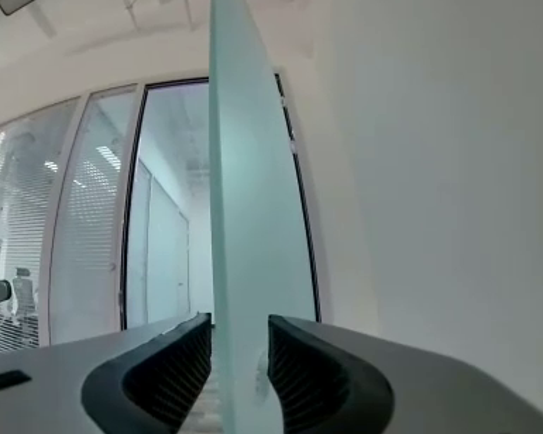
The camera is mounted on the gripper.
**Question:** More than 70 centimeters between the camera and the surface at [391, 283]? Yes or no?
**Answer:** yes

